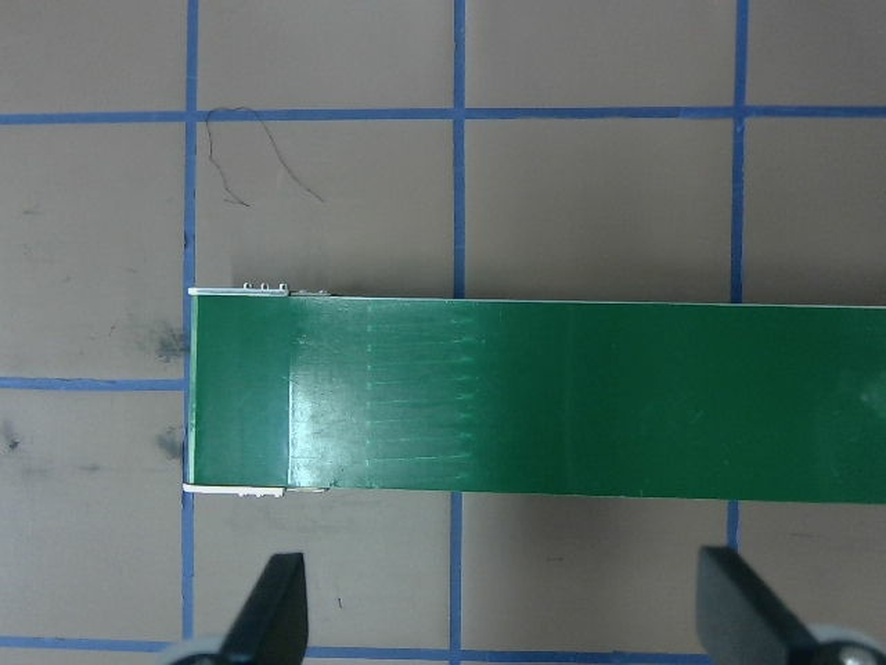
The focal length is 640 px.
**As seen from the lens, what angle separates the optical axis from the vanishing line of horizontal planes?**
around 87°

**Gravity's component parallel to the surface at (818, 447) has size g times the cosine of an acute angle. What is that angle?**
around 90°

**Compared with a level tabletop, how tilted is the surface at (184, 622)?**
around 0°

